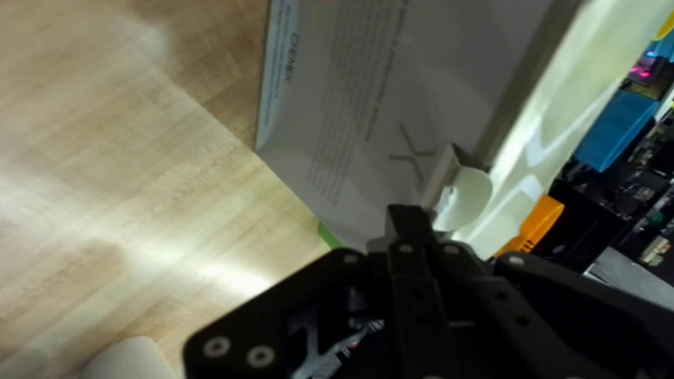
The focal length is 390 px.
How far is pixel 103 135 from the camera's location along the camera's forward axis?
202 millimetres

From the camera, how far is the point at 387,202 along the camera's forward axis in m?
0.179

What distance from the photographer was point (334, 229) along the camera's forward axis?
22.1cm

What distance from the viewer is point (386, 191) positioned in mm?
177

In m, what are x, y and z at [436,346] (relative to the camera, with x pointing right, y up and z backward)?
(0.020, -0.031, -0.077)

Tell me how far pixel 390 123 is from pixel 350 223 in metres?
0.065

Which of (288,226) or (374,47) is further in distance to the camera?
(288,226)

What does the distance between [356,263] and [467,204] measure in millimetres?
56

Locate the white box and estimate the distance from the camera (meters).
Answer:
(342,110), 0.187 meters

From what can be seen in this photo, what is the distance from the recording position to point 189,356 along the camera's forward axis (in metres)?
0.079

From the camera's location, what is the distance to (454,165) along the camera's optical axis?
0.456 ft

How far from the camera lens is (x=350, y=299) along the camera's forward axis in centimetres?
11.7

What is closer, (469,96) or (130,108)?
(469,96)

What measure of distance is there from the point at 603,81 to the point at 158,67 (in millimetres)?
211

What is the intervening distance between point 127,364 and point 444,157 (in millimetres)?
295

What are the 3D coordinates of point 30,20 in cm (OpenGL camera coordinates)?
(-12.4, 6.9, -15.6)

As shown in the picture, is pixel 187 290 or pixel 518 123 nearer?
pixel 518 123

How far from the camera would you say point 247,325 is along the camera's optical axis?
90mm
